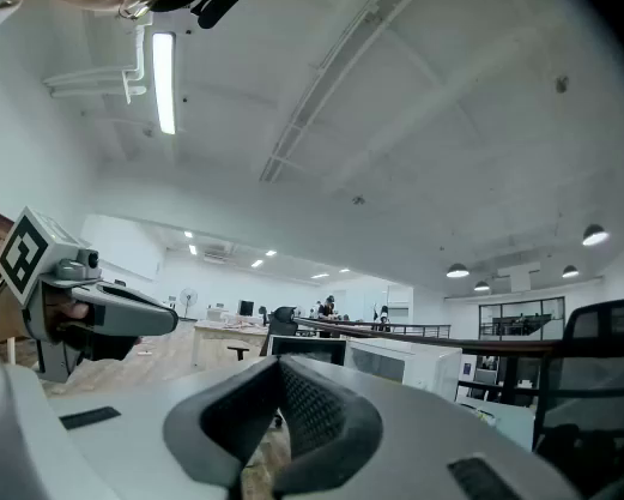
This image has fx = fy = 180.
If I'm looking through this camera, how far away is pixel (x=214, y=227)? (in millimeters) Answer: 2631 millimeters.
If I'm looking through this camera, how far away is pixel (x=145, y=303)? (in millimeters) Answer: 131 millimeters.
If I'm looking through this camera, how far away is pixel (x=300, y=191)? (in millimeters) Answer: 3451 millimeters.
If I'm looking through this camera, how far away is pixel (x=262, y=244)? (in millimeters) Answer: 2967 millimeters.
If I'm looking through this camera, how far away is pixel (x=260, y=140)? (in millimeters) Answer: 2397 millimeters.
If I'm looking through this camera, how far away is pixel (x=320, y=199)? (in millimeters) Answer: 3629 millimeters.
